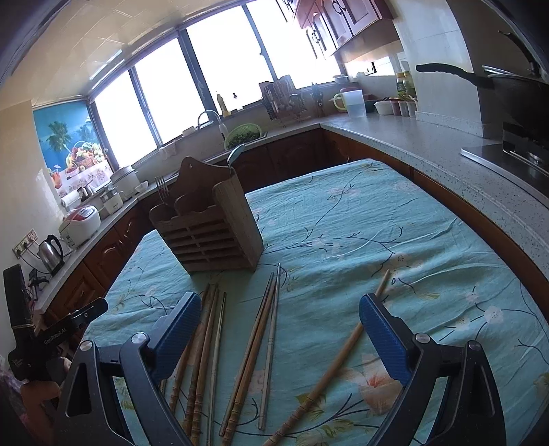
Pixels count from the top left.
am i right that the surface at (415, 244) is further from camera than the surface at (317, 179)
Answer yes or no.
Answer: No
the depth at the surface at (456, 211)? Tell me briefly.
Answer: 245 mm or so.
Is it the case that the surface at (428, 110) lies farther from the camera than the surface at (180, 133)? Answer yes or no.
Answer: No
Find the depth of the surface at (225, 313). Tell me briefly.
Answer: I'd say 244 mm.
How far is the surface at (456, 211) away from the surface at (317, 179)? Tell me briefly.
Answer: ~318 mm
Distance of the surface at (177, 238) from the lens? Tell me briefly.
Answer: Roughly 291 mm from the viewpoint.
